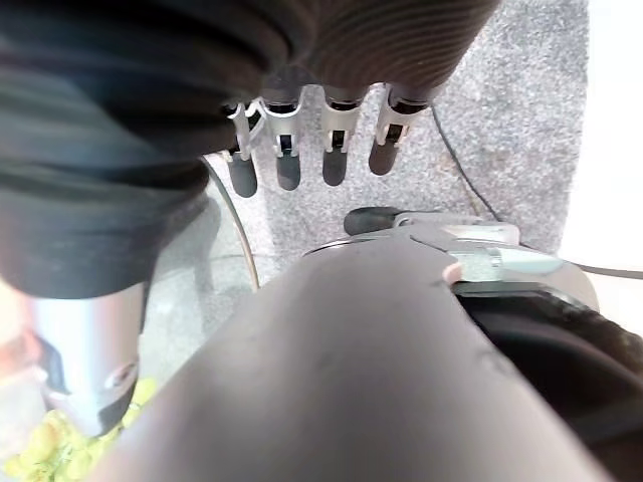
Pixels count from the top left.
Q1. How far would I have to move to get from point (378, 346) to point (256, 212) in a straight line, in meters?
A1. Point (378, 346) and point (256, 212) sit about 0.632 m from each other.

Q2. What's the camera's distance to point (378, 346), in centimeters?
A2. Point (378, 346) sits 9.0 cm from the camera.

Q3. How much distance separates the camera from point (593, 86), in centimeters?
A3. Along the camera's viewing axis, point (593, 86) is 54.9 cm out.

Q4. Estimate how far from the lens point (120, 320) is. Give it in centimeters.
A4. From where the picture was taken, point (120, 320) is about 6.2 cm away.

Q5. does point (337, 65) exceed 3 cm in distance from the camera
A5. yes

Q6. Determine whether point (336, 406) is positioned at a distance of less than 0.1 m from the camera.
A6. yes

